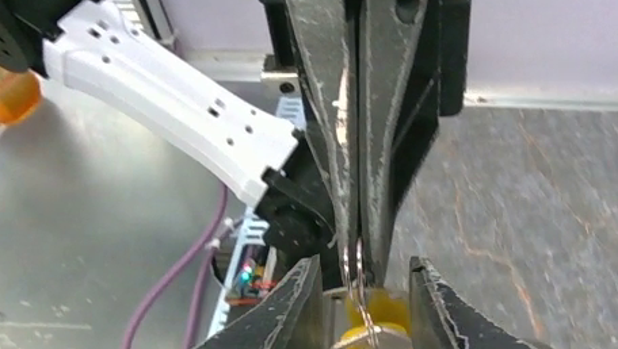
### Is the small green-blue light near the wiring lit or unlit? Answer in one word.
Lit

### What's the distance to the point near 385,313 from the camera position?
Estimated at 6.9 inches.

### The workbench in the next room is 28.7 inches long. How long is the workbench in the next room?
The workbench in the next room is 28.7 inches long.

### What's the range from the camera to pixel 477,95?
About 28.3 inches from the camera.

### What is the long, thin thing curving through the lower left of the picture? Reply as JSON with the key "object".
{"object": "purple cable"}

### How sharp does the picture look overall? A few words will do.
Slightly soft and grainy

